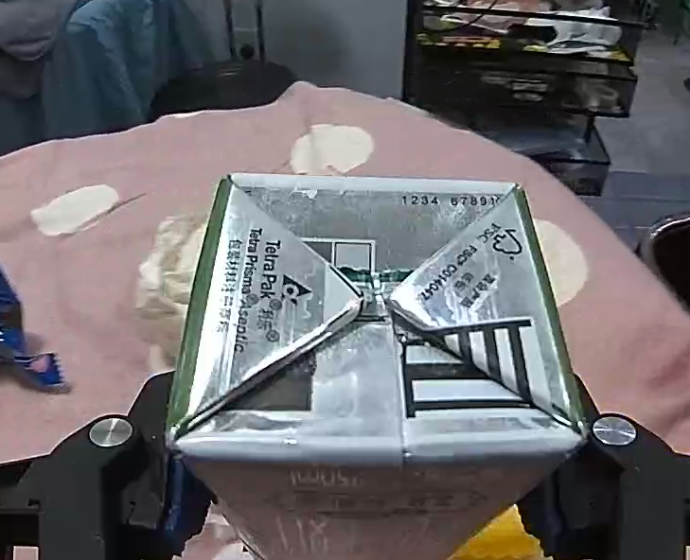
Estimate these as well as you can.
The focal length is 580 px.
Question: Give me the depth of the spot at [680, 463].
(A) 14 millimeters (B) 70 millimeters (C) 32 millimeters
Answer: B

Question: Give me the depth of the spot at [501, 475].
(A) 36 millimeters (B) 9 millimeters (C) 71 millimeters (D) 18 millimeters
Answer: C

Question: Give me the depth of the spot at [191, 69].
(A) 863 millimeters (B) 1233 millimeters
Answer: B

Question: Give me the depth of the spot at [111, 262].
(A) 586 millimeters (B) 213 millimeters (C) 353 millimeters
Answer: C

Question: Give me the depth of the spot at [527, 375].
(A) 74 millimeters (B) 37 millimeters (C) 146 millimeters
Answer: A

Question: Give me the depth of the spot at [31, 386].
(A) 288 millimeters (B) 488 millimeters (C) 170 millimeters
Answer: A

